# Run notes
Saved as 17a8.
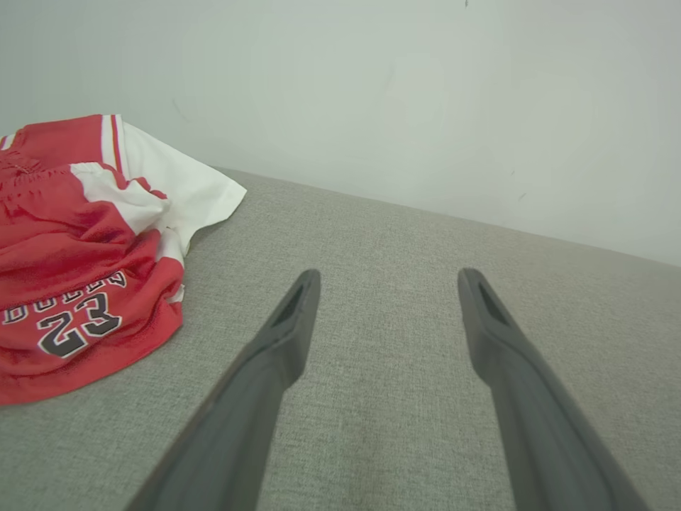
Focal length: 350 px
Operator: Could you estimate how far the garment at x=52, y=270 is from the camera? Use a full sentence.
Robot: From where the picture was taken, the garment at x=52, y=270 is about 8.3 inches away.
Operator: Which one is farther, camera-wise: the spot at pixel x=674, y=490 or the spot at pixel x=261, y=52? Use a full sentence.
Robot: Comparing how far the spot at pixel x=674, y=490 and the spot at pixel x=261, y=52 are from the camera, the farther is the spot at pixel x=261, y=52.
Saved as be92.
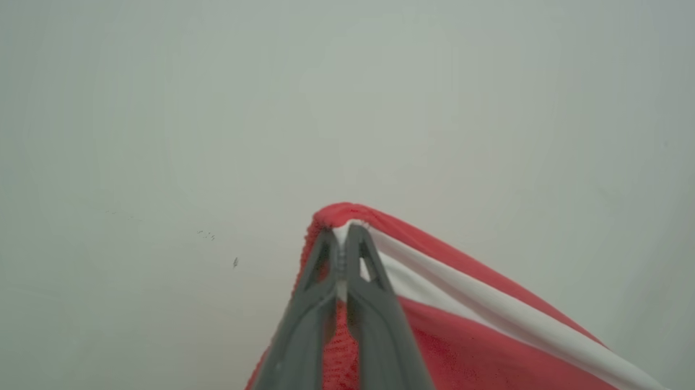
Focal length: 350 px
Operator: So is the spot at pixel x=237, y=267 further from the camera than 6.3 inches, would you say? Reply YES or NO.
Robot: YES.
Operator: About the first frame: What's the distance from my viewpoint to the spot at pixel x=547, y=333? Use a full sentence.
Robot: Looking through the camera, the spot at pixel x=547, y=333 is about 10.0 inches away.
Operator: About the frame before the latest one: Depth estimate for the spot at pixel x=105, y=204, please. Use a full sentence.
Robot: Relative to the camera, the spot at pixel x=105, y=204 sits at a depth of 8.9 inches.
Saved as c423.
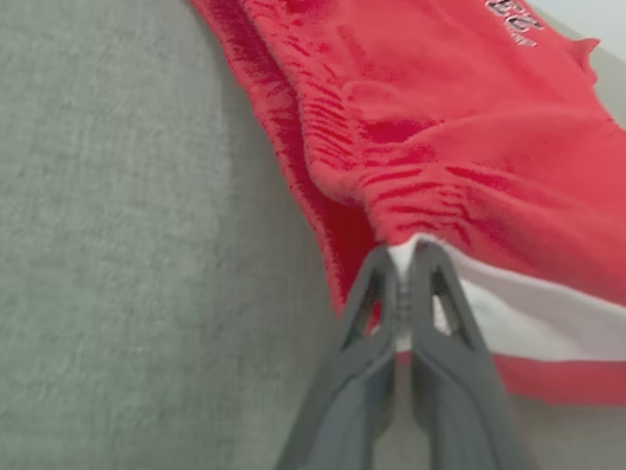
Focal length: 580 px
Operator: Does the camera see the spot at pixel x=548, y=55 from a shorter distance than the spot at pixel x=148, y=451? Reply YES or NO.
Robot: NO.
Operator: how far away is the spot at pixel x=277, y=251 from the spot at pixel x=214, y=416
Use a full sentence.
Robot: Going straight from the spot at pixel x=214, y=416 to the spot at pixel x=277, y=251 covers 2.0 inches.
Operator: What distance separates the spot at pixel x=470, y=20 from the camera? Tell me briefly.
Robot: The spot at pixel x=470, y=20 sits 10.9 inches from the camera.
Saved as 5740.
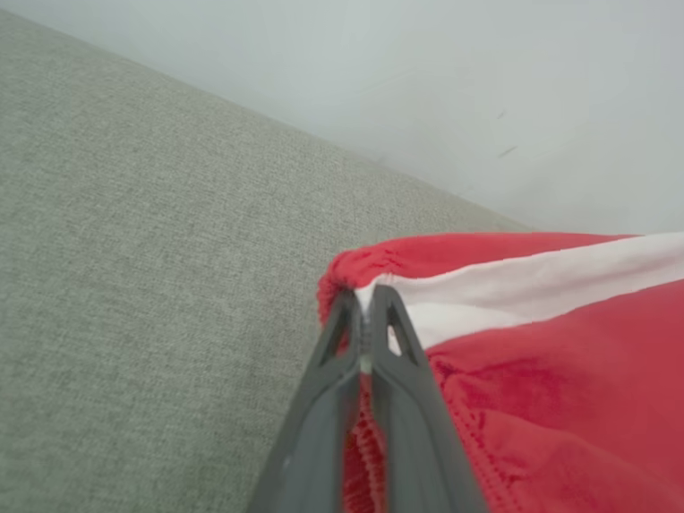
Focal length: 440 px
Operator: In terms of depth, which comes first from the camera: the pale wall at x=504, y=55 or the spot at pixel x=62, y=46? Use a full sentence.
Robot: For the pale wall at x=504, y=55 versus the spot at pixel x=62, y=46, closer to the camera is the spot at pixel x=62, y=46.
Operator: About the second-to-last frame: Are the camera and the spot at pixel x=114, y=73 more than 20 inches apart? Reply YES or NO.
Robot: NO.
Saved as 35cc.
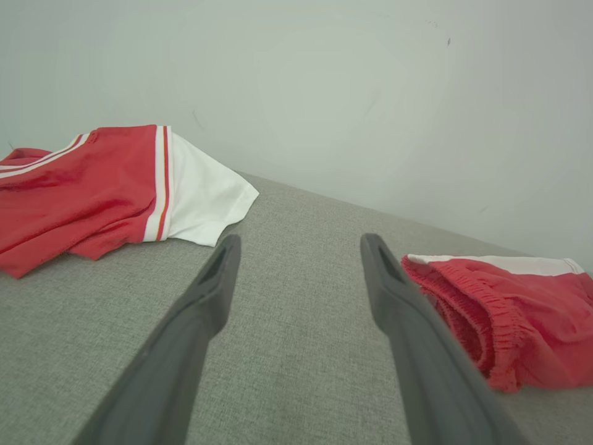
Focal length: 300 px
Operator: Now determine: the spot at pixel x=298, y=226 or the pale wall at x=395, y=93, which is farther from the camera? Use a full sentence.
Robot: Of the spot at pixel x=298, y=226 and the pale wall at x=395, y=93, the one with the larger depth is the pale wall at x=395, y=93.
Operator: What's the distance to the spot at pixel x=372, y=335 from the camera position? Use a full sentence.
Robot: In camera coordinates, the spot at pixel x=372, y=335 has a depth of 8.8 inches.
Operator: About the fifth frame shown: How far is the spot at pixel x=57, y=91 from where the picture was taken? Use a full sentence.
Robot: The camera sees the spot at pixel x=57, y=91 at a depth of 24.0 inches.
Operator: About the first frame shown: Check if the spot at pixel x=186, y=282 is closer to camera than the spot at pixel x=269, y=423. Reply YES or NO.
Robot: NO.
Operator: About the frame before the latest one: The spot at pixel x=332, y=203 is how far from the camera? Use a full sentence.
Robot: Measured from the camera, the spot at pixel x=332, y=203 is 9.7 inches away.
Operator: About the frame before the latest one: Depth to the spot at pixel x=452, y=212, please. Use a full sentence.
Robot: The picture puts the spot at pixel x=452, y=212 at a depth of 12.5 inches.
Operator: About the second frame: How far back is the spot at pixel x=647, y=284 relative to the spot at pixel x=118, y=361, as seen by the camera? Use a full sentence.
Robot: Seen from the camera, the spot at pixel x=647, y=284 lies further off than the spot at pixel x=118, y=361 by about 9.1 inches.
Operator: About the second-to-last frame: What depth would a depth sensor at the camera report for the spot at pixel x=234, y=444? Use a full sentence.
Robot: The scene depth at the spot at pixel x=234, y=444 is 5.1 inches.
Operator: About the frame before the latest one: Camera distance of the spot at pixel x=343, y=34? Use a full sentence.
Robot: The range from the camera to the spot at pixel x=343, y=34 is 15.8 inches.
